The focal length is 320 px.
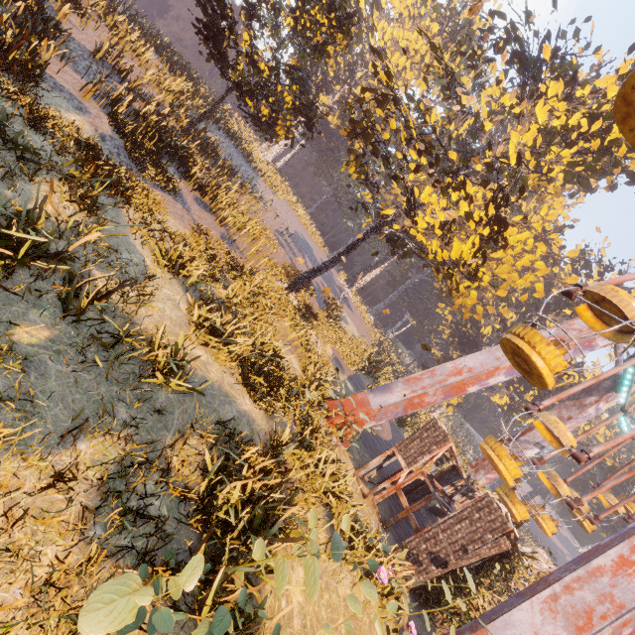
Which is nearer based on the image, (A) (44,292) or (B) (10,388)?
(B) (10,388)

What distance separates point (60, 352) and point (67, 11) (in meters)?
19.3

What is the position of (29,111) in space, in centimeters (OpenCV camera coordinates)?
(-778, -556, 857)

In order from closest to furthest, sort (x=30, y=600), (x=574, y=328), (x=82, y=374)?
(x=30, y=600), (x=82, y=374), (x=574, y=328)

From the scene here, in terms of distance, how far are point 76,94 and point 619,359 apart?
26.0 metres

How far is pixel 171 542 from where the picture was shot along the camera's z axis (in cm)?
477

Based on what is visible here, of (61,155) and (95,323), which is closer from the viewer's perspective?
(95,323)

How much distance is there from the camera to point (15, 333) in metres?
4.94

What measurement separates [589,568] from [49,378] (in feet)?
43.4

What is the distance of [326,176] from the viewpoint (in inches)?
2581

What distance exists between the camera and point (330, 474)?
9219mm

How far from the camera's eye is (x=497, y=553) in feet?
32.6

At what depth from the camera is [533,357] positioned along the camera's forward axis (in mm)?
7410

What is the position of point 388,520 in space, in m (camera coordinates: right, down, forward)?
(2.69, 7.70, 12.05)

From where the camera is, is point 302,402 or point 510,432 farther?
point 510,432

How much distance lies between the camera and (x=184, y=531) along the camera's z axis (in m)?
5.06

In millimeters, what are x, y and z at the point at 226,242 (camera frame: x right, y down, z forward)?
(-4745, -3915, 16594)

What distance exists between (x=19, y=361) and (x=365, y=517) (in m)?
8.95

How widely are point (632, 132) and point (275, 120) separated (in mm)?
16898

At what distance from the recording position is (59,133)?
9258 mm

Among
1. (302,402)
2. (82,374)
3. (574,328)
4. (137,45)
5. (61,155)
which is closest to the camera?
(82,374)

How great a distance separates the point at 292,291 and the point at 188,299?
413 inches

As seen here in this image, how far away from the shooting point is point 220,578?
14.5 feet
